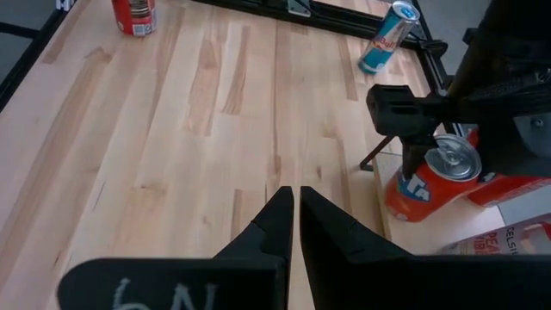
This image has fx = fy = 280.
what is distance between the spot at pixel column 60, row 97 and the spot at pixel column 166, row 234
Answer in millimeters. approx. 258 millimeters
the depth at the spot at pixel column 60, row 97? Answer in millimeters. approx. 400 millimeters
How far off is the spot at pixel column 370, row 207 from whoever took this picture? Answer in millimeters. approx. 426 millimeters
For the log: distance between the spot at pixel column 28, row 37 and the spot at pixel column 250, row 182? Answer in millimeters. approx. 421 millimeters
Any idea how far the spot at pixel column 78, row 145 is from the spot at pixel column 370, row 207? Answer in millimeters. approx. 422 millimeters
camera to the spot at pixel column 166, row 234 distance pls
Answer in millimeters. approx. 341 millimeters
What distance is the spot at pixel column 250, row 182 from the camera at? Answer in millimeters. approx. 402 millimeters
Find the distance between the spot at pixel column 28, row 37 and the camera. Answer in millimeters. approx. 439 millimeters
